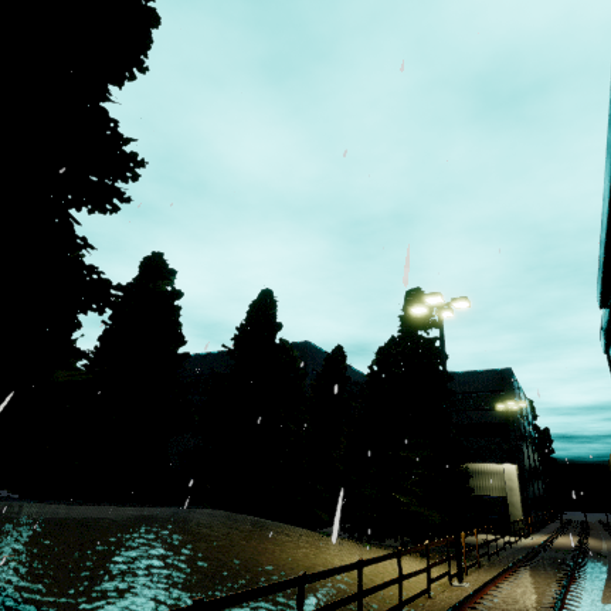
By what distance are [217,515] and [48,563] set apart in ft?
40.9

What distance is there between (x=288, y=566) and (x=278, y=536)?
18.8ft

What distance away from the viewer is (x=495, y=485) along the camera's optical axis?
38.8m

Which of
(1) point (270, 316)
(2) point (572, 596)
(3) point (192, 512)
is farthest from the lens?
(1) point (270, 316)

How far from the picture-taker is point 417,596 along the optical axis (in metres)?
13.0

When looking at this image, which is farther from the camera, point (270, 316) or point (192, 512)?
point (270, 316)

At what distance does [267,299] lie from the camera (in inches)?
1290

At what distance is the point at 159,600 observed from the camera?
30.0 feet

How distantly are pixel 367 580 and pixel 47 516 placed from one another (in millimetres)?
10440

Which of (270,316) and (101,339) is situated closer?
(101,339)

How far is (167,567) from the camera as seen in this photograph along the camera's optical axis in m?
11.6

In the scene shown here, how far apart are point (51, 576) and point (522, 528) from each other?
34566mm

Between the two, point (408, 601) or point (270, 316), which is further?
point (270, 316)

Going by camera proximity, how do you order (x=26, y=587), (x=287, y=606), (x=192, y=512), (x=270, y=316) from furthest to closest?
(x=270, y=316) > (x=192, y=512) > (x=287, y=606) > (x=26, y=587)

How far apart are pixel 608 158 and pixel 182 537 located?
16.0 meters

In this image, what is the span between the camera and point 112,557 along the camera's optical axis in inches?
460

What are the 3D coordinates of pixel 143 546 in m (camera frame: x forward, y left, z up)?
(13.35, 4.40, -6.54)

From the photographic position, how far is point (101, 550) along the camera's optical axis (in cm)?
1218

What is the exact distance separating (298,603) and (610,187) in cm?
782

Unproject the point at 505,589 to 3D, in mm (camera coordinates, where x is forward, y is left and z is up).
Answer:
(14835, -6381, -8852)

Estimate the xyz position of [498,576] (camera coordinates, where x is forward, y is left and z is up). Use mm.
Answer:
(15950, -6629, -9098)

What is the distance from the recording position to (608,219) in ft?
11.6

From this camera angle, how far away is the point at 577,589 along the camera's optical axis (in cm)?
1509
